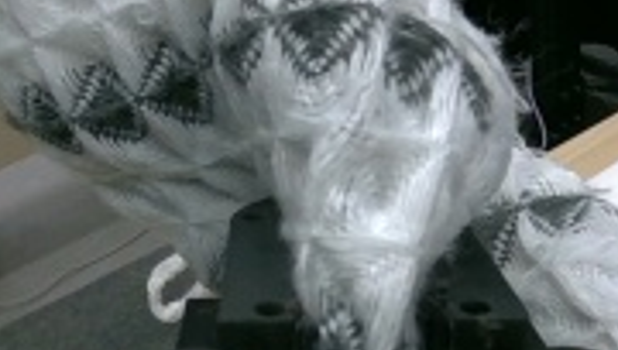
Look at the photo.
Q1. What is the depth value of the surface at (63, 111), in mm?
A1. The depth is 104 mm.

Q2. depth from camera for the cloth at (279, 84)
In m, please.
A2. Around 0.086 m.

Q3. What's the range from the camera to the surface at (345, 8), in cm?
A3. Looks like 8.8 cm.

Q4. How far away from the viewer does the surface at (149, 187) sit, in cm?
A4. 11.3 cm.

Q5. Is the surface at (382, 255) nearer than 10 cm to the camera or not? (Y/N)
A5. Y

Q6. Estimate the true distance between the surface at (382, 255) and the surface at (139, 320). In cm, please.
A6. About 160.8 cm apart.

